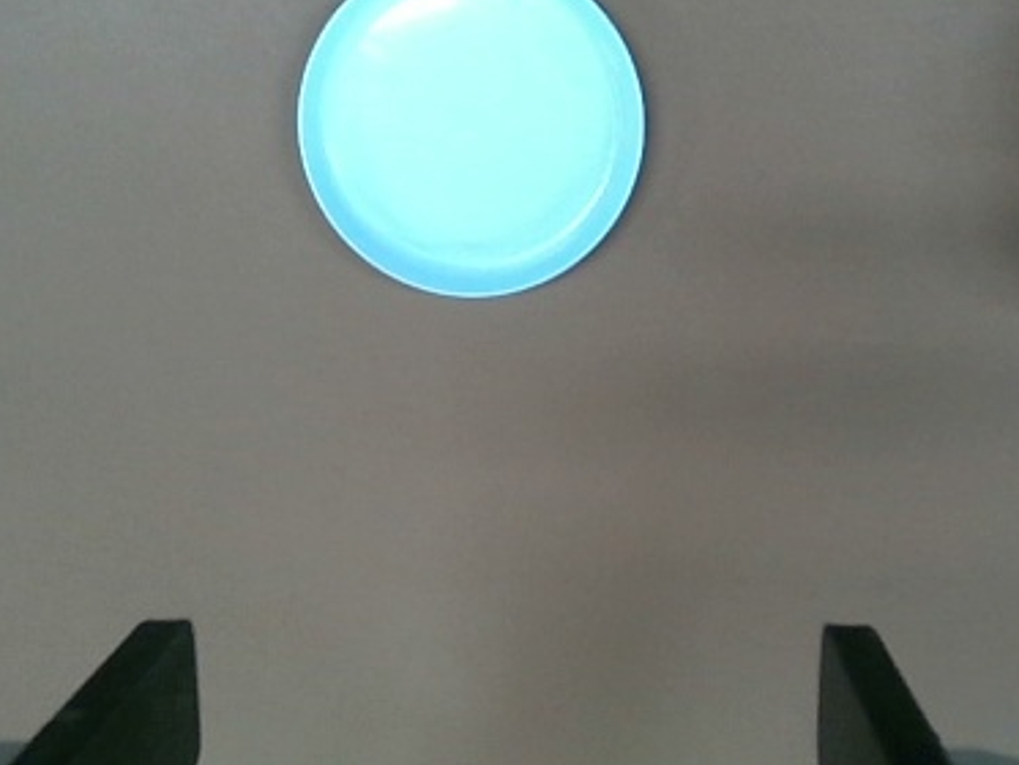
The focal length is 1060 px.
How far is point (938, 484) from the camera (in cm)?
63.6
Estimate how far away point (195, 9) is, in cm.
57.2
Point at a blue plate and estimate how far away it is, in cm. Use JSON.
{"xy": [476, 124], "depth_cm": 58.2}
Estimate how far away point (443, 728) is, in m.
0.666
